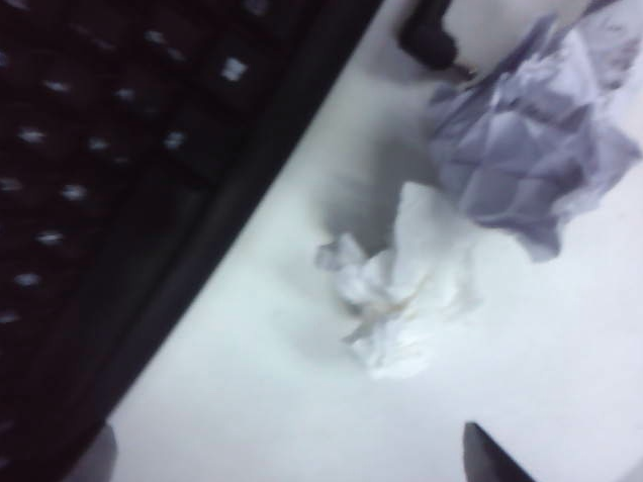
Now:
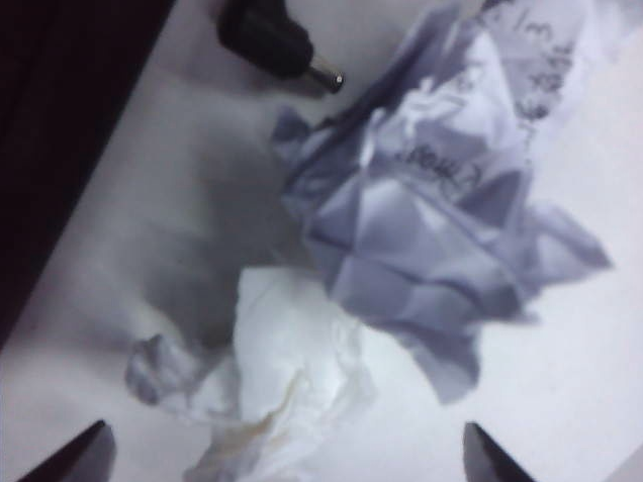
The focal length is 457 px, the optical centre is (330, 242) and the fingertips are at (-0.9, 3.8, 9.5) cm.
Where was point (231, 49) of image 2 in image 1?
[404, 50]
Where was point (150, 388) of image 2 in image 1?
[334, 263]
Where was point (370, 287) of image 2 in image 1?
[489, 189]
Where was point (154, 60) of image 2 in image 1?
[352, 60]
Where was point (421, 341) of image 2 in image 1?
[521, 230]
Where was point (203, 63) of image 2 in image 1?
[382, 64]
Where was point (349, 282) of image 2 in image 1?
[475, 189]
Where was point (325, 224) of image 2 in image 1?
[461, 152]
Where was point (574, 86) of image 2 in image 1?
[641, 66]
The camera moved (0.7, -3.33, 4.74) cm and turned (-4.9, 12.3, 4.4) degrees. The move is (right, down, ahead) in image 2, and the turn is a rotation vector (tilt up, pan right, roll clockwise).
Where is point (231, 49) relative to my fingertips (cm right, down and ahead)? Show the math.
Match in image 1: (404, 50)
Lens distortion: small
Without the rotation = (404, 50) rotated by (4.9, -12.3, -4.4) degrees = (289, 2)
Disparity in x = 289 - 231 = 58 px
Pixels from centre = 289 - 330 = -41 px
Depth = (focal length * move right - pixels from centre * move ahead) / disparity = (457 * 0.7 - (-41) * 4.74) / 58 = (319.9 - (-194.34)) / 58 = 514.24 / 58 = 8.9 cm
Right of the camera = (x - centre x) * depth / focal length = (231 - 330) * 8.9 / 457 = -1.9 cm
Down from the camera = (y - centre y) * depth / focal length = (49 - 242) * 8.9 / 457 = -3.8 cm
Offset = (right, down, depth) - fingertips = (-1.9, -3.8, 8.9) - (-0.9, 3.8, 9.5) = (-1.0, -7.6, -0.6) cm
Would the fingertips close on that exact spot? no
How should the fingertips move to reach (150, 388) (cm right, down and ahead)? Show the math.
Match in image 1: (334, 263)
Lens distortion: small
Without the rotation = (334, 263) rotated by (4.9, -12.3, -4.4) degrees = (235, 227)
Disparity in y = 227 - 388 = -161 px
Pixels from centre = 227 - 242 = -15 px
Depth = (focal length * move down - pixels from centre * move ahead) / disparity = (457 * (-3.33) - (-15) * 4.74) / (-161) = (-1521.81 - (-71.1)) / (-161) = -1450.71 / (-161) = 9.0 cm
Right of the camera = (x - centre x) * depth / focal length = (150 - 330) * 9.0 / 457 = -3.5 cm
Down from the camera = (y - centre y) * depth / focal length = (388 - 242) * 9.0 / 457 = 2.9 cm
Offset = (right, down, depth) - fingertips = (-3.5, 2.9, 9.0) - (-0.9, 3.8, 9.5) = (-2.6, -0.9, -0.5) cm
Would the fingertips close on that exact spot? maybe
